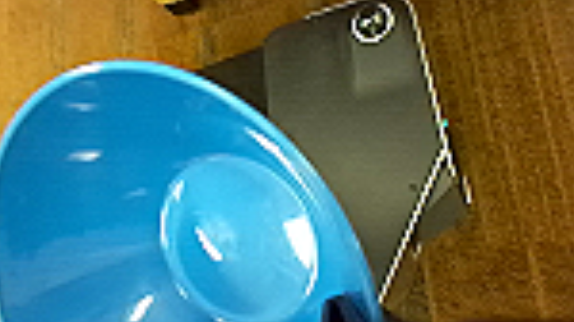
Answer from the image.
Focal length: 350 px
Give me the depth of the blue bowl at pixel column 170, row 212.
Around 0.196 m.
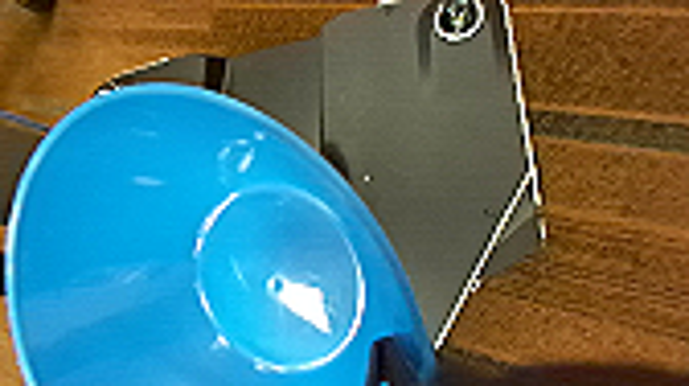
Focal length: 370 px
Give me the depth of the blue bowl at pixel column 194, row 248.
Around 0.194 m.
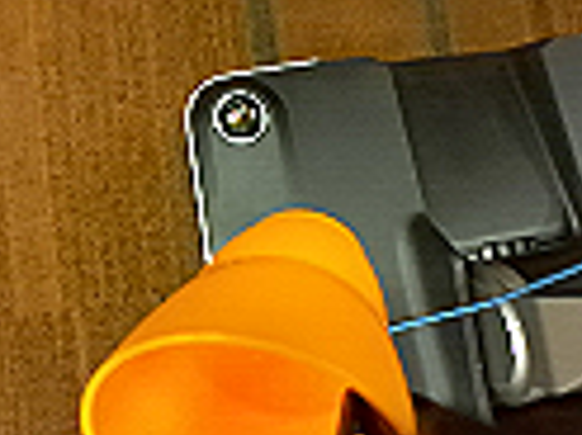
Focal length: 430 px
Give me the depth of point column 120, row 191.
Around 0.691 m.
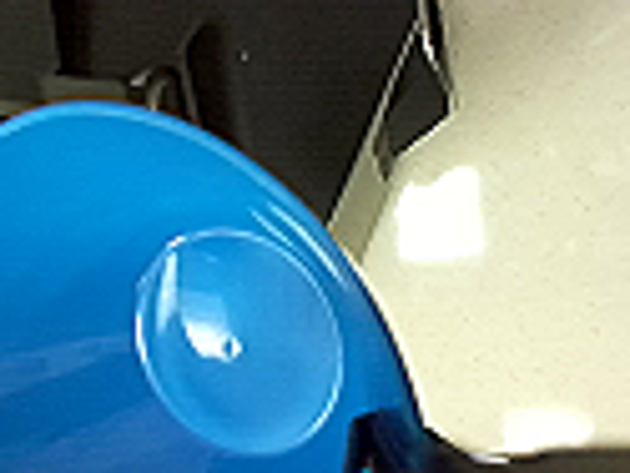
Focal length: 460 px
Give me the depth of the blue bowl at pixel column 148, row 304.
Around 0.196 m.
